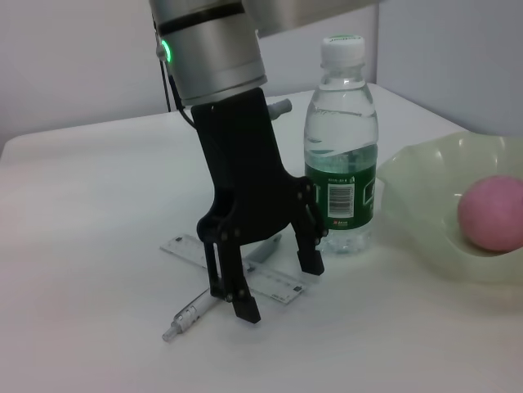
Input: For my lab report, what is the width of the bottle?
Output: 2.3 inches.
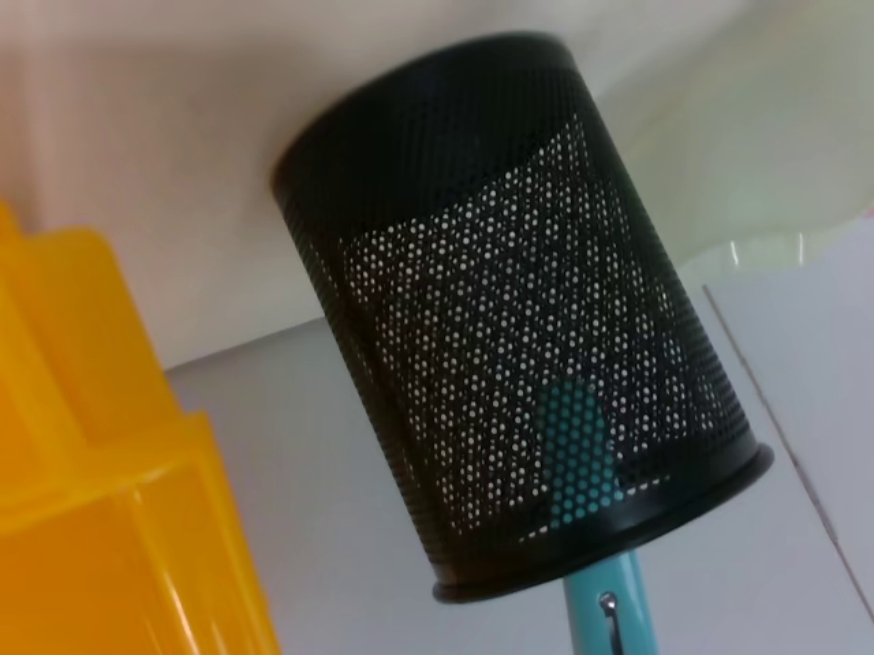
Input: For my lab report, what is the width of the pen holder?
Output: 3.0 inches.
